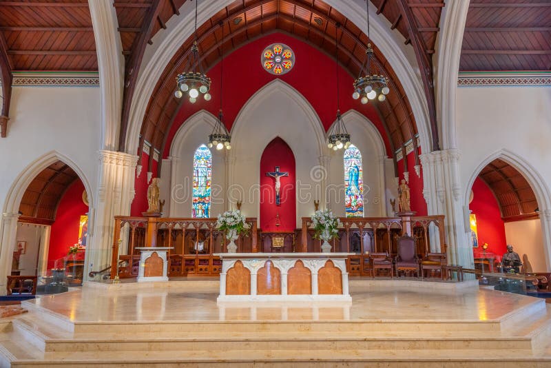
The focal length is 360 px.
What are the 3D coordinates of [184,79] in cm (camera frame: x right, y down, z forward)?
(-191, -221, 757)

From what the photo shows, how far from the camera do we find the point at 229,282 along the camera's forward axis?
673 centimetres

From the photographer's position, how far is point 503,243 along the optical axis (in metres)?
15.0

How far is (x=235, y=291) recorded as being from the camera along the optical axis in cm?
671

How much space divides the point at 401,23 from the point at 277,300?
9.18 meters

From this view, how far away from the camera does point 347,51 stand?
14.3 m

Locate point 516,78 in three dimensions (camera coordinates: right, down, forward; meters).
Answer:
(8.04, -3.50, 11.93)

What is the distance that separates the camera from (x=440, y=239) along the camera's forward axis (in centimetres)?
1005

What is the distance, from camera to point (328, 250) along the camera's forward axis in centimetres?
927

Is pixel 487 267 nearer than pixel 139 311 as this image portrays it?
No

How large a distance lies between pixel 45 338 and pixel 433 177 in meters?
10.3

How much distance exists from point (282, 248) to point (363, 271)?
462cm

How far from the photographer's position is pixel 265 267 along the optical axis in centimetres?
683

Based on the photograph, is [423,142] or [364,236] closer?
[423,142]

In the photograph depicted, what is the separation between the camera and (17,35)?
36.9ft

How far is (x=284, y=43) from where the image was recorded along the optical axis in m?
15.8

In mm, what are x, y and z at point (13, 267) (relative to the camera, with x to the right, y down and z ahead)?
(-9908, 3138, 13547)

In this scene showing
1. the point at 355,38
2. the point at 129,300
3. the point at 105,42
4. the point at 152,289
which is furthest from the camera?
the point at 355,38

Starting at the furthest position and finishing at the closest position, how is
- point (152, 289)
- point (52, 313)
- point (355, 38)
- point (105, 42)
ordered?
point (355, 38) → point (105, 42) → point (152, 289) → point (52, 313)

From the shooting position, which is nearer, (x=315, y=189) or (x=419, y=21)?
(x=419, y=21)

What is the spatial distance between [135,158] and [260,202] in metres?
5.59

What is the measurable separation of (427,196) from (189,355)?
9.12 metres

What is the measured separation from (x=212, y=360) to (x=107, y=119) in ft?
30.0
